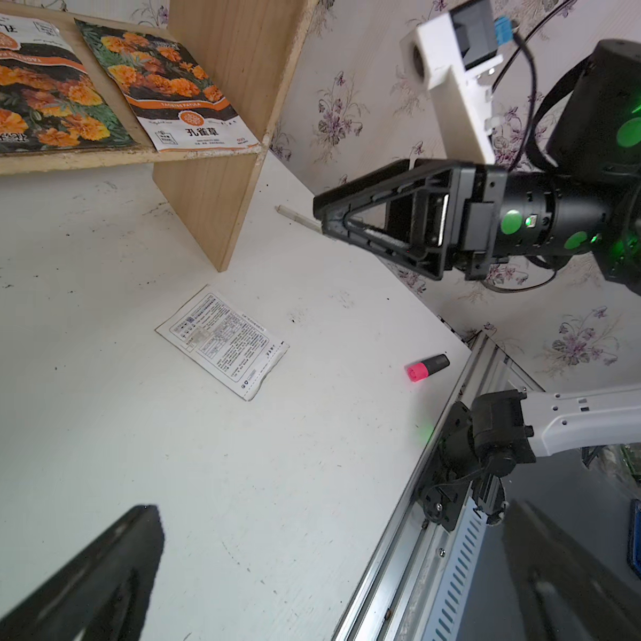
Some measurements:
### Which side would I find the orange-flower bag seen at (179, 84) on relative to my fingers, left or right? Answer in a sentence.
The orange-flower bag seen at (179, 84) is positioned to the gripper's left.

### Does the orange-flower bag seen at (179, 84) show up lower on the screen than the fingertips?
No.

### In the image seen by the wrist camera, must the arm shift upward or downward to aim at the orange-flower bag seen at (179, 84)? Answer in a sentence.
In the camera picture, the vertical way to aim at the orange-flower bag seen at (179, 84) is up.

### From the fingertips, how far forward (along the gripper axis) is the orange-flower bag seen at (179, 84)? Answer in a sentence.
Depth-wise, along the approach, the orange-flower bag seen at (179, 84) lies in front of the fingers by 38.5 centimeters.

